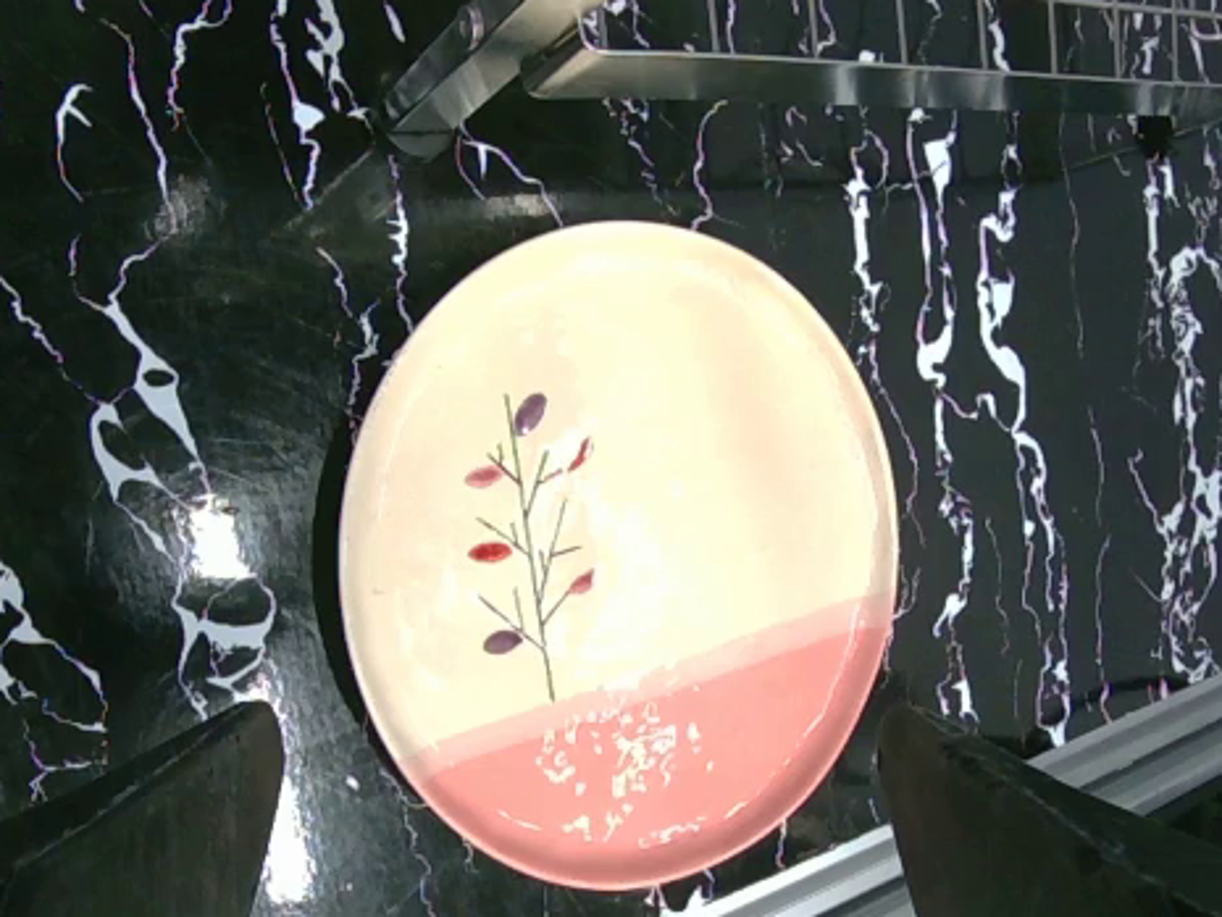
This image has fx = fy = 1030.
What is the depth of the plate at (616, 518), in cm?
32.1
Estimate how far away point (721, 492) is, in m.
0.344
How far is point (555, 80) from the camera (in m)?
0.246
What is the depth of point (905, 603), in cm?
40.5
